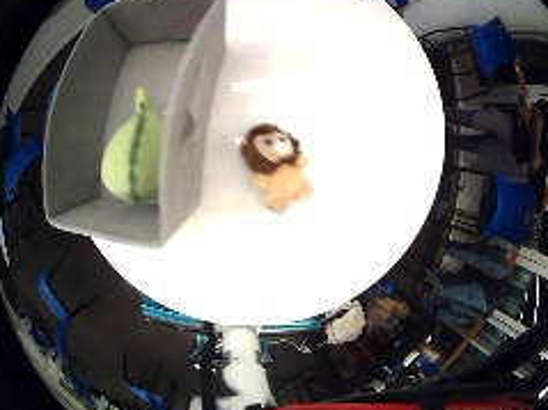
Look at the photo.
How long is it, the small brown lion toy? (in centimeters) Answer: 13.5 centimeters
the depth at the small brown lion toy? (in centimeters) Answer: 24.9 centimeters
